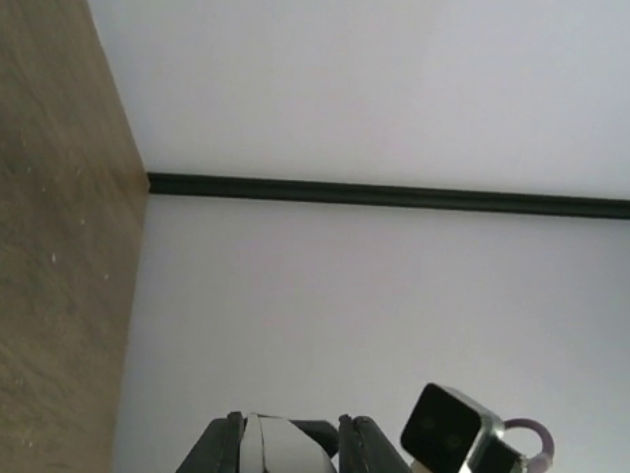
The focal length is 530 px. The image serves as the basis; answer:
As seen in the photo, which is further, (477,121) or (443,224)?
(443,224)

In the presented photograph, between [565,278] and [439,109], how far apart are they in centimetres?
41.8

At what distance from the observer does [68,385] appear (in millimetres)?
538

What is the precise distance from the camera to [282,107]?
0.78 meters

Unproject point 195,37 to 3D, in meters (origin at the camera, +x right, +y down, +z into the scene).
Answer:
(-0.147, -0.244, 0.652)

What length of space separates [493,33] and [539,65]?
9.7cm

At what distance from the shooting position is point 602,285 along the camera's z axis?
97.6 centimetres

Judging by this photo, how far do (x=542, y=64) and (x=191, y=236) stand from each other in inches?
23.38

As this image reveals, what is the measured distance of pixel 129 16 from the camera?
0.62 m

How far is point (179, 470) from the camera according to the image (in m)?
0.07

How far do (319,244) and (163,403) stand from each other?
1.214ft

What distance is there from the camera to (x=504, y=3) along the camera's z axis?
24.55 inches

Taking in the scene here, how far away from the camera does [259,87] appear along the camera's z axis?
73.7 cm

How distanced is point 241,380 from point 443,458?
576mm

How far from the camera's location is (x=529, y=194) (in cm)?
101.3

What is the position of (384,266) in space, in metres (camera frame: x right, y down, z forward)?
(0.120, 0.053, 0.939)

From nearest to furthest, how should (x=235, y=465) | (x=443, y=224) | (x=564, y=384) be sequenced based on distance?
1. (x=235, y=465)
2. (x=564, y=384)
3. (x=443, y=224)

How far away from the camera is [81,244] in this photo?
0.57 m

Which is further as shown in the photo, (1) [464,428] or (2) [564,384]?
(2) [564,384]

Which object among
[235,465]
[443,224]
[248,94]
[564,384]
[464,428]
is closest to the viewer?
[235,465]

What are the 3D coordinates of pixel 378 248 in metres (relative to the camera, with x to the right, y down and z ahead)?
(0.112, 0.022, 0.953)

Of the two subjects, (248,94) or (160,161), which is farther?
(160,161)

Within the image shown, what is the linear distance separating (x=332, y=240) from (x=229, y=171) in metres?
0.22
